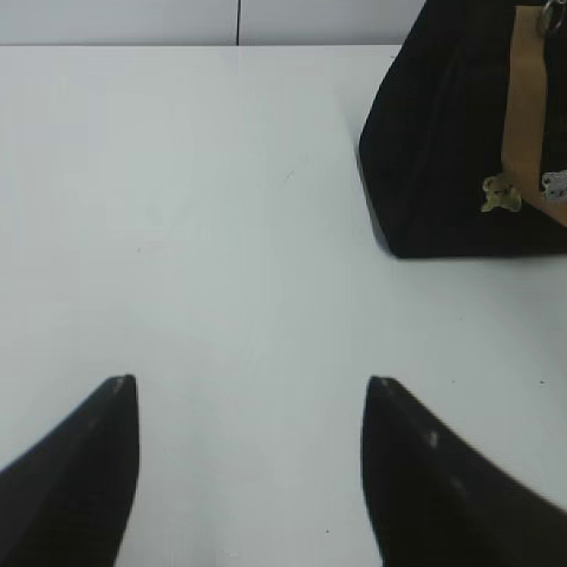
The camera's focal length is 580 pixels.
Q1. am i left of the bag at <475, 154>
Reply YES or NO.
A1. YES

Q2. how far forward along the gripper's axis is the bag at <475, 154> relative to the finger tips
Use millimetres.
A2. 295

Q3. In the wrist image, what vertical offset does the bag at <475, 154> have from the end effector's pointing axis in millimetres? Positive means down.
A3. -6

